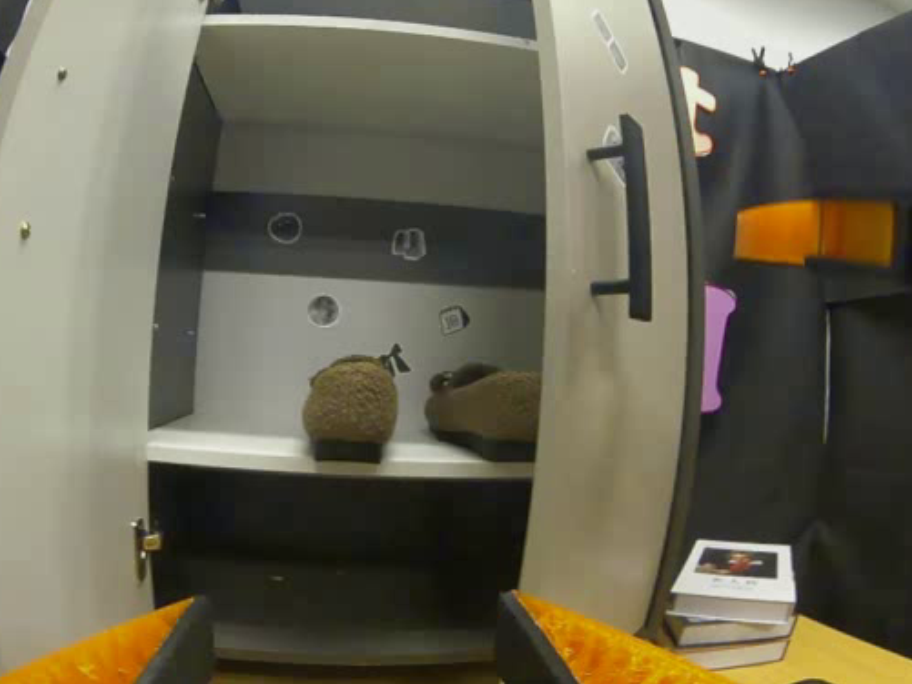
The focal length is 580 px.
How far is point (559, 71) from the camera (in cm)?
32.9
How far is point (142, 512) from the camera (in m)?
0.456
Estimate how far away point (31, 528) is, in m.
0.259
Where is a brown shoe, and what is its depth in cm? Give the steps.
Position in the image: (352, 390)
Edges: (303, 409), (397, 409)
Apparent span = 397 - 303 = 94 px
Real span ≈ 7.4 cm
Depth = focal length * real span / apparent span = 580 * 7.4 / 94 = 45.7 cm
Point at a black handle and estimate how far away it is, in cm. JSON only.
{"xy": [636, 166], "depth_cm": 35.3}
